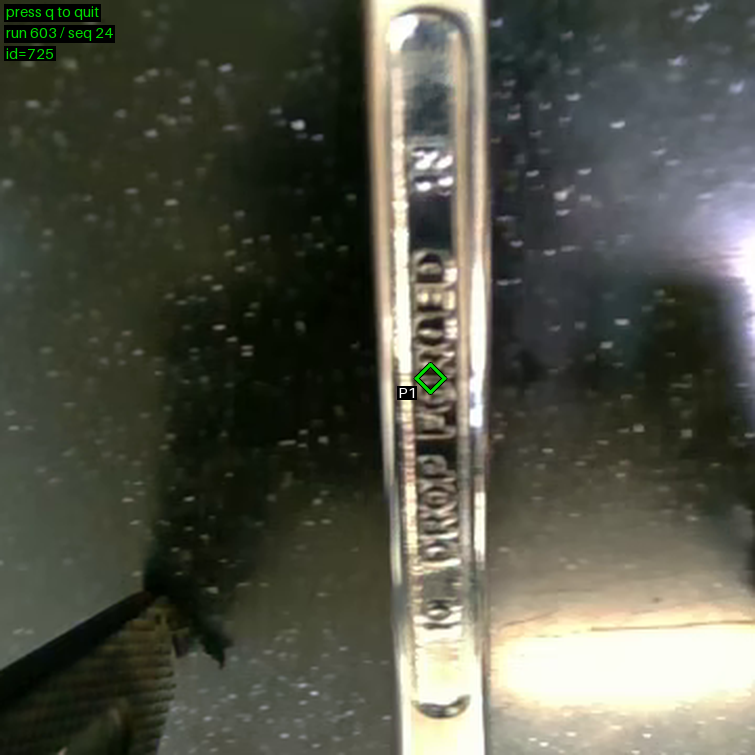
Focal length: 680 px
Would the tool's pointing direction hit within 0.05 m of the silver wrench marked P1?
Yes
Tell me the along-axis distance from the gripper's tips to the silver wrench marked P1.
About 0.005 m
